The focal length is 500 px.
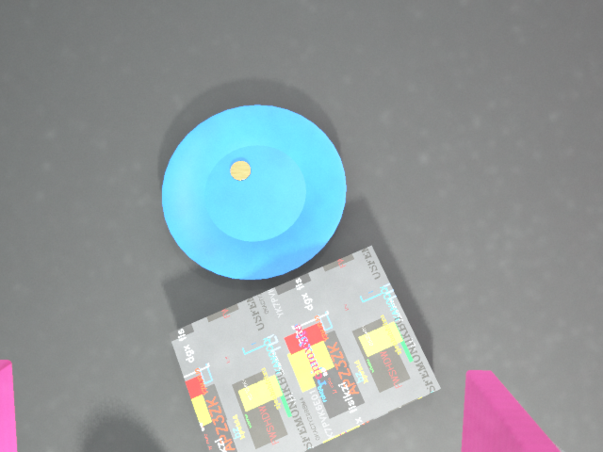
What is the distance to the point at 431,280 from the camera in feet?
1.438

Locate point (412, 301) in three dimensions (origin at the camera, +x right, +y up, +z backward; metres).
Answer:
(0.097, -0.066, -0.434)

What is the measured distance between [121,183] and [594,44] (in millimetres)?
486

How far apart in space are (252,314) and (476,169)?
0.804 feet

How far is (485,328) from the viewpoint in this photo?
0.425 m

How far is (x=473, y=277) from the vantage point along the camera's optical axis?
437 mm

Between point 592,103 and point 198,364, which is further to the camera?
point 592,103

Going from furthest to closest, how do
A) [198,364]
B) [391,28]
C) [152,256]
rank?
[391,28] > [152,256] > [198,364]

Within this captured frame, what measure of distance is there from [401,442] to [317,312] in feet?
0.410

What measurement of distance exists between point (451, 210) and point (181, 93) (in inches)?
11.33

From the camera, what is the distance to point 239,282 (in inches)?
17.55

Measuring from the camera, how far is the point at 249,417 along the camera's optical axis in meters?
0.391

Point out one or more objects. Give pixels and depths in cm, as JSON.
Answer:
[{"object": "plate", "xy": [260, 205], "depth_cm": 46.0}, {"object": "book", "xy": [303, 360], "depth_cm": 40.1}, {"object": "coin", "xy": [240, 170], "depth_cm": 46.8}]

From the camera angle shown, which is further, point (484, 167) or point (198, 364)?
point (484, 167)

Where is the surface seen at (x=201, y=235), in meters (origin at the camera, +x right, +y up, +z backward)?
(-0.090, -0.009, -0.447)

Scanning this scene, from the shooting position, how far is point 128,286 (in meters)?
0.449

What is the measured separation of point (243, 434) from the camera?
0.388m

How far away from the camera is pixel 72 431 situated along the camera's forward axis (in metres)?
0.418
